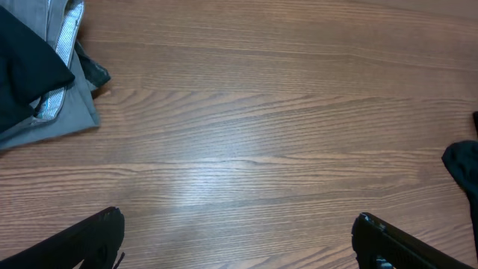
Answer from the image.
### The gripper must shift which way to line up with the black cloth at (x=35, y=73), left or right?
Left

### How far must the jaws travel forward to reach the level of the black cloth at (x=35, y=73)?
Roughly 0.221 m

